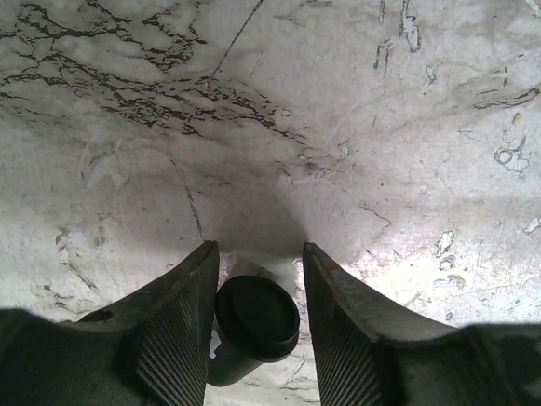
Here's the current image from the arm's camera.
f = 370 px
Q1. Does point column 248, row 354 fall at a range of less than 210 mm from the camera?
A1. Yes.

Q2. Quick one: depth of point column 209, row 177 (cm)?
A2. 14.4 cm.

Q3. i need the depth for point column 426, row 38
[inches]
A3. 4.8 in.

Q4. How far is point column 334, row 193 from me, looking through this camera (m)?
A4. 0.142 m.

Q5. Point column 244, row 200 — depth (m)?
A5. 0.146 m.

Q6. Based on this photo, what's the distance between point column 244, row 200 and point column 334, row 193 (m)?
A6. 0.036 m.

